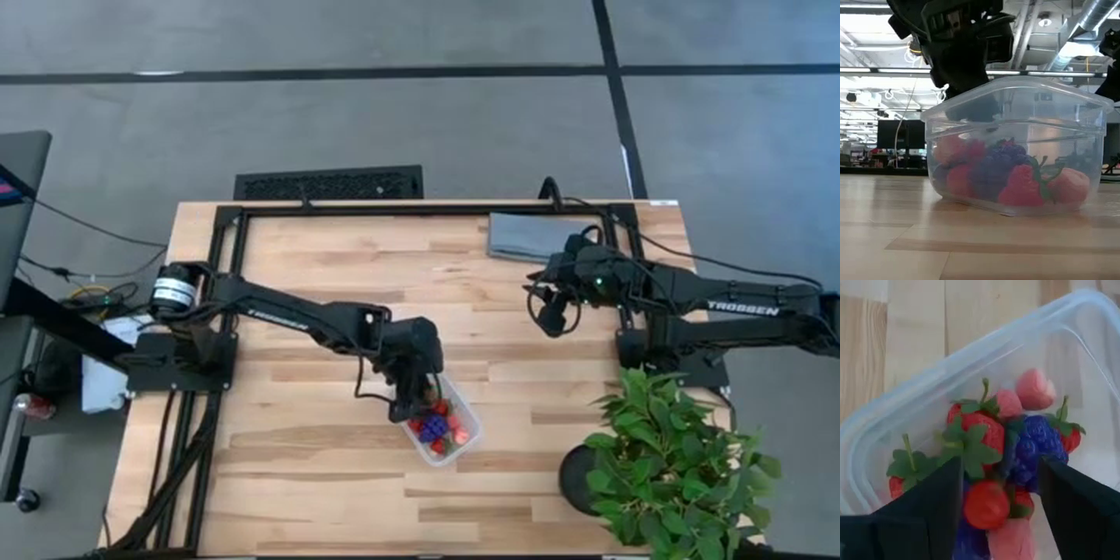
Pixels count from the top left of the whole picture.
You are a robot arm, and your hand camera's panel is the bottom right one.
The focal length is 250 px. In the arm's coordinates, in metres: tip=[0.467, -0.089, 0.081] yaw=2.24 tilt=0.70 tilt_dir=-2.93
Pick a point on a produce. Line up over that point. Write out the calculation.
Produce: at (992, 439)
Where the gripper would land: (978, 470)
Error right in the image ~ 0.008 m
Error up in the image ~ 0.018 m
Image right, in the arm's axes = (cos(yaw), sin(yaw)) = (cos(2.24), sin(2.24)) = (-0.620, 0.784)
Image up, in the arm's axes = (-sin(yaw), cos(yaw)) = (-0.784, -0.620)
Move = error right * image right + error up * image up = 0.008 * (-0.620, 0.784) + 0.018 * (-0.784, -0.620) = (-0.019, -0.005) m
Goal = tip + move = (0.467, -0.089) + (-0.019, -0.005) = (0.448, -0.094) m
Length of the move = sqrt((-0.019)**2 + (-0.005)**2) = 0.01965 m
Lined up to begin with (within 0.02 m)? 0.01965 < 0.02, so yes
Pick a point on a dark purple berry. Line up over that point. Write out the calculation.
Dark purple berry: at (1034, 448)
Where the gripper would land: (978, 470)
Error right in the image ~ 0.037 m
Error up in the image ~ 0.014 m
Image right, in the arm's axes = (cos(yaw), sin(yaw)) = (cos(2.24), sin(2.24)) = (-0.620, 0.784)
Image up, in the arm's axes = (-sin(yaw), cos(yaw)) = (-0.784, -0.620)
Move = error right * image right + error up * image up = 0.037 * (-0.620, 0.784) + 0.014 * (-0.784, -0.620) = (-0.034, 0.020) m
Goal = tip + move = (0.467, -0.089) + (-0.034, 0.020) = (0.433, -0.069) m
Length of the move = sqrt((-0.034)**2 + 0.020**2) = 0.039 m
Lined up to begin with (within 0.02 m)? 0.039 >= 0.02, so no
